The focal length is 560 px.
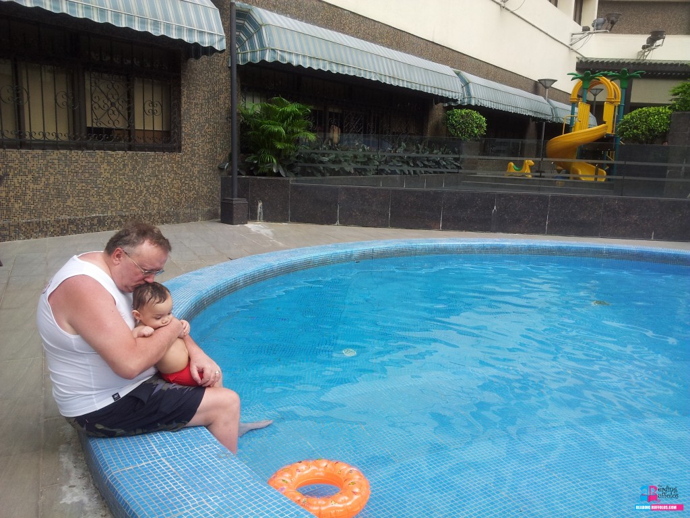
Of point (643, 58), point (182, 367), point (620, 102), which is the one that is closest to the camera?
point (182, 367)

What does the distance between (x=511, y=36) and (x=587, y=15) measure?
9982 millimetres

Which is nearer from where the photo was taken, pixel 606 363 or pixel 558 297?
pixel 606 363

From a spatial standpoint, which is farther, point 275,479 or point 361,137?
point 361,137

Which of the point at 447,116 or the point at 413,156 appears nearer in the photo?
the point at 413,156

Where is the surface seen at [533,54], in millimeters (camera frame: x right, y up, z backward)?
(7452, 8092, -22281)

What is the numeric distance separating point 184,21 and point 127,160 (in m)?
2.34

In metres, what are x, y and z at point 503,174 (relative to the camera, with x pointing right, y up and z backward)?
(3.24, 1.73, -11.50)

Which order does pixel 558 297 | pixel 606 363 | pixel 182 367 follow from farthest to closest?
pixel 558 297, pixel 606 363, pixel 182 367

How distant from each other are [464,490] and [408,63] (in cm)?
1206

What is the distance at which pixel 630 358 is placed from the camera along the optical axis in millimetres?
5324

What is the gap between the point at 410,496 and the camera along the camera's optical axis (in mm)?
3064

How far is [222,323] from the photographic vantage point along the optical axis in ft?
18.2

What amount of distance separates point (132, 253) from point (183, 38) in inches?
266

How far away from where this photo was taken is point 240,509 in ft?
6.91

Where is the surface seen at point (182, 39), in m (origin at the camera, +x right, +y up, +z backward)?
(-2.35, 3.18, -8.16)

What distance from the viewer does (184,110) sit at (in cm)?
984

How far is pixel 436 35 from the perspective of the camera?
640 inches

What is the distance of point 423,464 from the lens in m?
3.38

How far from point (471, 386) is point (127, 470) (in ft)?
9.68

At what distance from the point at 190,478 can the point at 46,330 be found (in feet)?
2.77

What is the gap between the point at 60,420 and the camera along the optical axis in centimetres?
298

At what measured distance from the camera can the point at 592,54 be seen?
2736 cm
